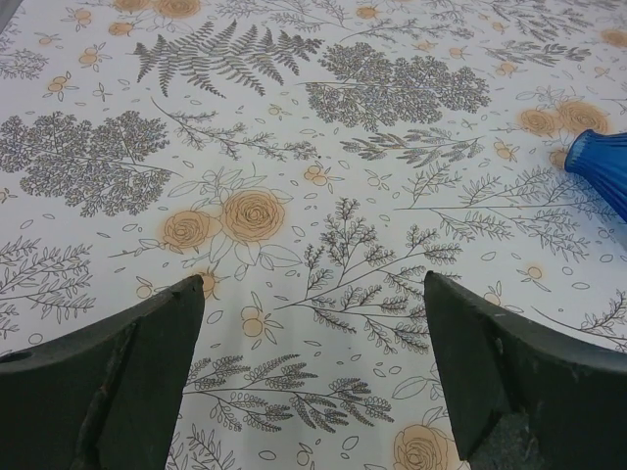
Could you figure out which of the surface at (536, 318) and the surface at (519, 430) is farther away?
The surface at (536, 318) sits farther back.

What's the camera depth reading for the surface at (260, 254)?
The depth is 23 cm.

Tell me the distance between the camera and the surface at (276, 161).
Close to 26 cm.

